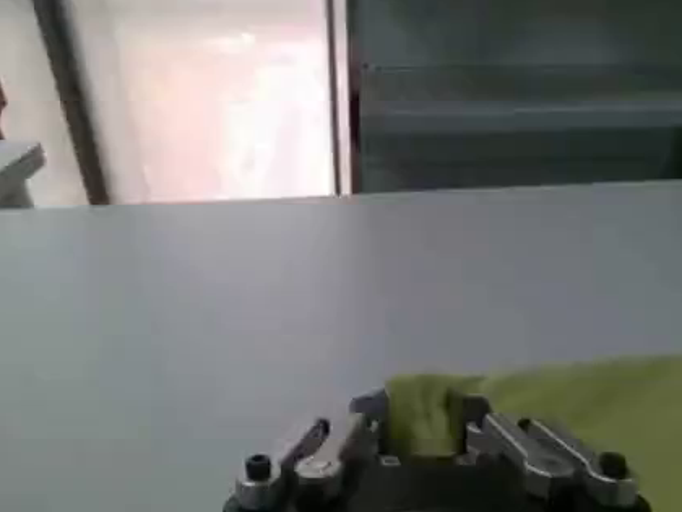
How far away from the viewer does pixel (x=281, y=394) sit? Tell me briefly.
23.9 centimetres, roughly.
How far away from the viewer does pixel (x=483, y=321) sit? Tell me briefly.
28.2 centimetres, roughly.
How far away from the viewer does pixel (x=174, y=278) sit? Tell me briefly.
33.4 centimetres, roughly.
